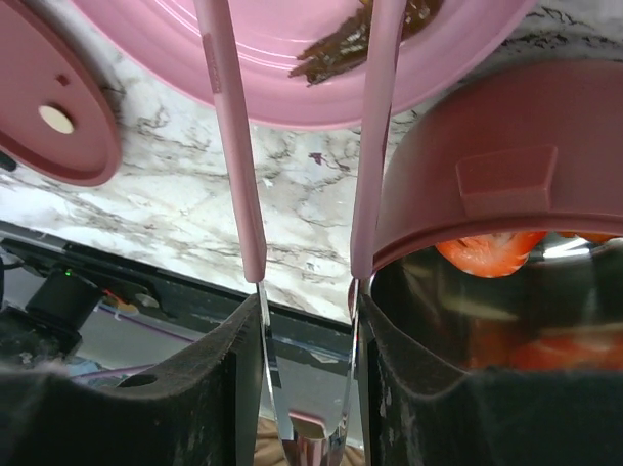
Which way, left or right, should the pink plate at column 156, row 31 be dragged across the image to reach the maroon disc lid at column 57, row 127? -> left
Judging by the image, which way, down or up, should the pink plate at column 156, row 31 go to reach the maroon disc lid at column 57, row 127? -> down
Does pushing the gripper 8 centimetres ahead make its fingertips overshoot the maroon disc lid at column 57, row 127? Write 1 for yes and 0 for no. -> 0
